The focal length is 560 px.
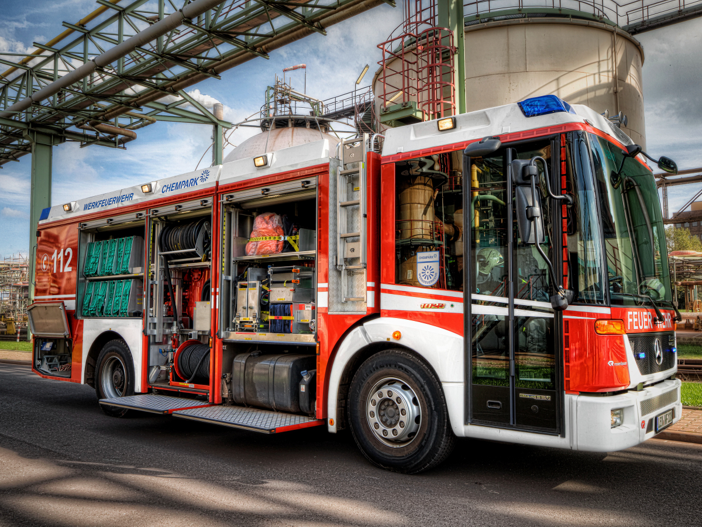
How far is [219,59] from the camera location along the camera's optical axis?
1444cm

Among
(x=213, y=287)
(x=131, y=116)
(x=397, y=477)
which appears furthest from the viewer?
(x=131, y=116)

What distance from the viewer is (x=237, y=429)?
7.78m

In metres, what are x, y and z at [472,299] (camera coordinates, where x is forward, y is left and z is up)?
(4.91, -1.07, -0.31)

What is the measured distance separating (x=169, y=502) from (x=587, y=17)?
51.0 ft

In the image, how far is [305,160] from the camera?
20.9 feet

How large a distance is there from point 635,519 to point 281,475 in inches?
119

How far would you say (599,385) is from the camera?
4227 millimetres

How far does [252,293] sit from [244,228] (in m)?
0.96

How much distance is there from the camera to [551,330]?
4.46m

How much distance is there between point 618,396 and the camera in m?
4.28

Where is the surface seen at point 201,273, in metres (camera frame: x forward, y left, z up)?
(8.69, 2.31, -0.15)

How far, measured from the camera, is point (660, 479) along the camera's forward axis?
5.09 m

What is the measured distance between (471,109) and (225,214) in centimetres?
849

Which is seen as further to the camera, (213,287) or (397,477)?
(213,287)

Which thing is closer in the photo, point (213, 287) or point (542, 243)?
point (542, 243)

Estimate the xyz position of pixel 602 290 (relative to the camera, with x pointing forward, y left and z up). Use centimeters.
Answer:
(434, -195, -21)

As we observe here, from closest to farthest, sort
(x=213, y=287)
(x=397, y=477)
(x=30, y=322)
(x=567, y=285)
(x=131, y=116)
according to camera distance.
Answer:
(x=567, y=285) → (x=397, y=477) → (x=213, y=287) → (x=30, y=322) → (x=131, y=116)

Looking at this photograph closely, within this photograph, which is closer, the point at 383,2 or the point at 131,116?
the point at 383,2

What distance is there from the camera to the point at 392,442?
208 inches

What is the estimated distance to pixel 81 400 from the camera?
1056 cm

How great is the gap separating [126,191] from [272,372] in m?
4.33

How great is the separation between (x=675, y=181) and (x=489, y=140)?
39.0ft
